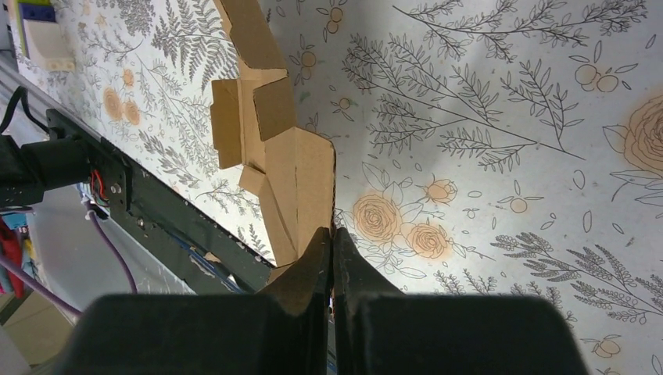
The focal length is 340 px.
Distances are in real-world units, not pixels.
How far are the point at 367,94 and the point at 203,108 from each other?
175 mm

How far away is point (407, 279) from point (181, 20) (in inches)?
11.76

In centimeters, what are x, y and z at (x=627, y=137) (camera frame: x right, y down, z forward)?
(14.6, -2.7, 16.6)

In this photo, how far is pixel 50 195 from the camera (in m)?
0.61

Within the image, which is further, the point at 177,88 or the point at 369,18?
the point at 177,88

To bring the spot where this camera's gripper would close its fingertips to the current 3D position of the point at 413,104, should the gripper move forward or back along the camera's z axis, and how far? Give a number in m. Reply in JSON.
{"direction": "forward", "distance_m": 0.068}

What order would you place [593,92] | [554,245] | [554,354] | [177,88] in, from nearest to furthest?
[554,354] < [593,92] < [554,245] < [177,88]

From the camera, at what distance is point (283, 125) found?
14.6 cm

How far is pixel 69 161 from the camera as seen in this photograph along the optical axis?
1.428ft

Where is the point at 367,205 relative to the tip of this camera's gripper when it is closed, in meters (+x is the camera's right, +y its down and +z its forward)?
(0.026, -0.007, 0.110)

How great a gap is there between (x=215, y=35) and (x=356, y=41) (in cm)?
13.6

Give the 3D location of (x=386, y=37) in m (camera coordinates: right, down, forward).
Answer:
(0.033, -0.098, 0.213)

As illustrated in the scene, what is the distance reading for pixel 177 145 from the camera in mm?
363

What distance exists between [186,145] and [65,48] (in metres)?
0.23

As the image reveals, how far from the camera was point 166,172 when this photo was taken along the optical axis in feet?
1.28

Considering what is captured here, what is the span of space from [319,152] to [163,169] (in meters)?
0.32

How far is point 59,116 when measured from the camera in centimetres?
48.2

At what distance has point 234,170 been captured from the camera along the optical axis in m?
0.32

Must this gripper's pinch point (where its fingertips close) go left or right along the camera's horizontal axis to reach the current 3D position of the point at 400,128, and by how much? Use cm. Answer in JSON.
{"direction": "right", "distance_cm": 4.5}

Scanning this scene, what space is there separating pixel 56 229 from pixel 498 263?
0.78 m

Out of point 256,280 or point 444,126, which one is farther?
point 256,280

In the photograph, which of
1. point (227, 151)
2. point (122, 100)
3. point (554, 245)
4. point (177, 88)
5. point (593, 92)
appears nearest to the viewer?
point (593, 92)

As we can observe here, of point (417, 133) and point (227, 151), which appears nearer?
point (417, 133)

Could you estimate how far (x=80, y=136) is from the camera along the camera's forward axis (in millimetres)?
458

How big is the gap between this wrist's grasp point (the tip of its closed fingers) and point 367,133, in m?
0.11

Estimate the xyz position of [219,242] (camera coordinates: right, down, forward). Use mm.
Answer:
(-128, 57, 375)

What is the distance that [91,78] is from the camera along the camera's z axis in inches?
16.41
